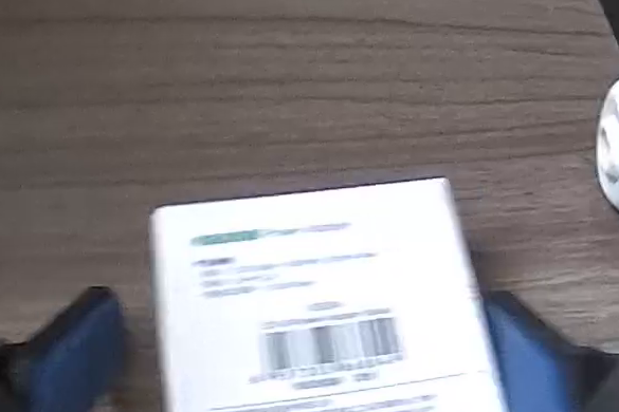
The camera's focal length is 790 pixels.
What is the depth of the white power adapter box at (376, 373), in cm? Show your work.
Actual size ≈ 5.7 cm
Edge pixels: (166, 395), (492, 362)
Apparent size = sqrt((492 - 166)^2 + (395 - 362)^2) = 328 px
Distance = focal length * actual size / apparent size = 790 * 5.7 / 328 = 13.7 cm
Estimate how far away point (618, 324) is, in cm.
16.9
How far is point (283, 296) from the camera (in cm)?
13.9
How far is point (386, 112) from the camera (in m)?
0.202
